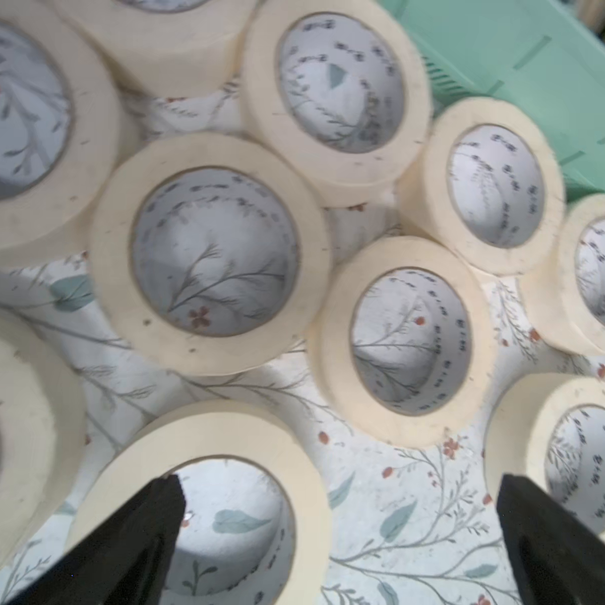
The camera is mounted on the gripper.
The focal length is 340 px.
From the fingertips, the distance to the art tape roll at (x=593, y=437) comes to twenty-seven centimetres.
